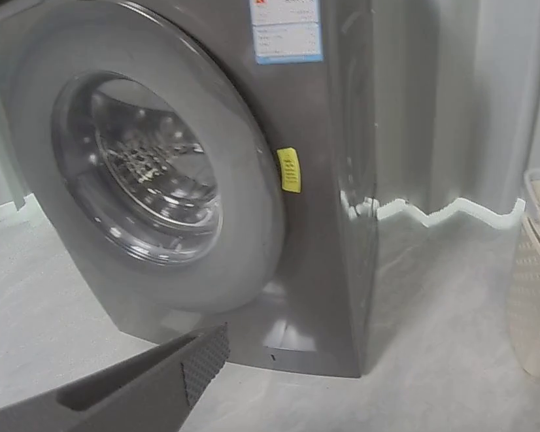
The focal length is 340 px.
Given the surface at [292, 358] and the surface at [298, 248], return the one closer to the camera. the surface at [298, 248]
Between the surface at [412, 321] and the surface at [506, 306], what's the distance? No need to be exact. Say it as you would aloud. twenty-two centimetres
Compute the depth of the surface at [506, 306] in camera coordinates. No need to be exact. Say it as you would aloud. sixty-three centimetres
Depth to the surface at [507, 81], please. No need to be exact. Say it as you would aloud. sixty-eight centimetres
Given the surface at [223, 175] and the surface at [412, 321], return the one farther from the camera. the surface at [412, 321]
